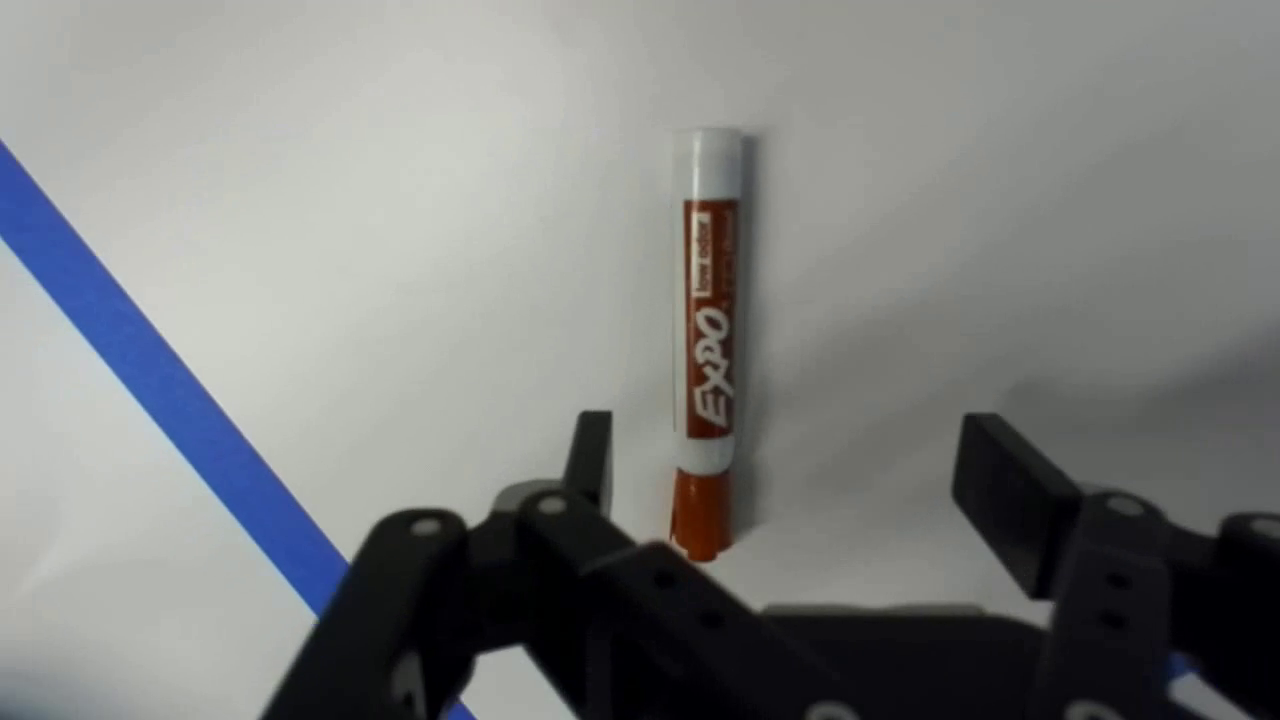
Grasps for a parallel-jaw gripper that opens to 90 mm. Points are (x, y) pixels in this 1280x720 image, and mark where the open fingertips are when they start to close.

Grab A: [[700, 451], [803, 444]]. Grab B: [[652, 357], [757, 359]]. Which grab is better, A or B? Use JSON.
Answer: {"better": "B", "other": "finger_hits_object"}

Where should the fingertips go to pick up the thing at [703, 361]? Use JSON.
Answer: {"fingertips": [[638, 350], [771, 353]]}

